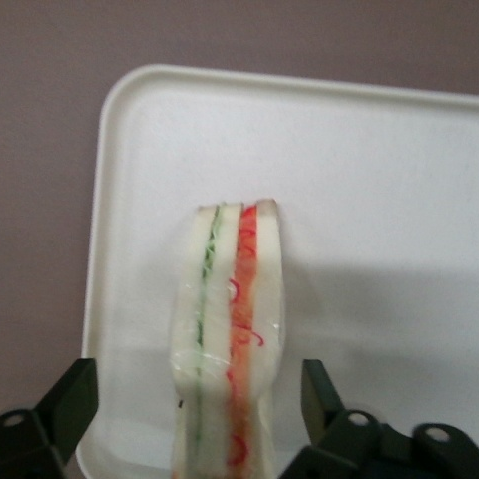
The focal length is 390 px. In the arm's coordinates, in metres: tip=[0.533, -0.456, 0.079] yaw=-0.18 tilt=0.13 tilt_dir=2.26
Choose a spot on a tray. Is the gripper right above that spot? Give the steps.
Tray: at (387, 199)
Spot straight below the gripper: (202, 368)
Offset right in the image ≈ 0.095 m
Offset up in the image ≈ 0.072 m
Image right, in the arm's axes = (cos(yaw), sin(yaw)) = (cos(-0.18), sin(-0.18)) = (0.984, -0.179)
Image up, in the arm's axes = (-sin(yaw), cos(yaw)) = (0.179, 0.984)
Move = offset right × image right + offset up × image up = 0.095 × (0.984, -0.179) + 0.072 × (0.179, 0.984) = (0.106, 0.054) m
Target = tip + move = (0.533, -0.456) + (0.106, 0.054) = (0.639, -0.402) m
Length of the move = √(0.106² + 0.054²) = 0.119 m
Lined up (within 0.02 m)? 0.119 ≥ 0.02, so no
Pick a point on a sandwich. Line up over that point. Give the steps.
Sandwich: at (229, 330)
Spot straight below the gripper: (202, 368)
Offset right in the image ≈ 0.011 m
Offset up in the image ≈ 0.014 m
Image right, in the arm's axes = (cos(yaw), sin(yaw)) = (cos(-0.18), sin(-0.18)) = (0.984, -0.179)
Image up, in the arm's axes = (-sin(yaw), cos(yaw)) = (0.179, 0.984)
Move = offset right × image right + offset up × image up = 0.011 × (0.984, -0.179) + 0.014 × (0.179, 0.984) = (0.013, 0.012) m
Target = tip + move = (0.533, -0.456) + (0.013, 0.012) = (0.546, -0.444) m
Length of the move = √(0.013² + 0.012²) = 0.018 m
Already lined up (within 0.02 m)? 0.018 < 0.02, so yes
